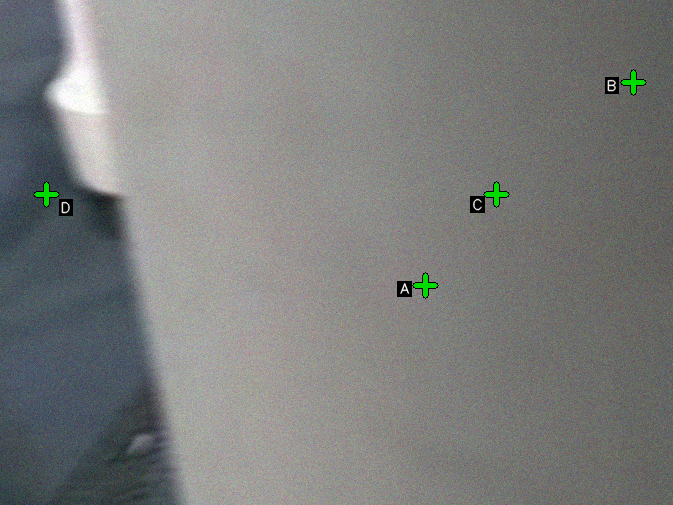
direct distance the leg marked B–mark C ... 0.8 centimetres.
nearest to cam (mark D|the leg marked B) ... The leg marked B.
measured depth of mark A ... 5.0 centimetres.
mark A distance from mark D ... 34.7 centimetres.
